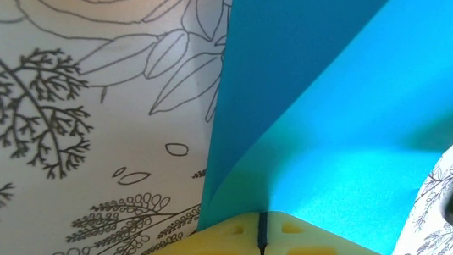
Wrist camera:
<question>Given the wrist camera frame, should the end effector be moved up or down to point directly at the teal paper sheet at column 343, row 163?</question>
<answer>up</answer>
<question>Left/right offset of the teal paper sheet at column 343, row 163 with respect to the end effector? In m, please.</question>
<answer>right 0.026 m</answer>
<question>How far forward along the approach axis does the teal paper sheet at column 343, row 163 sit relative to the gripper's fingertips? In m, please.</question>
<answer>0.017 m</answer>
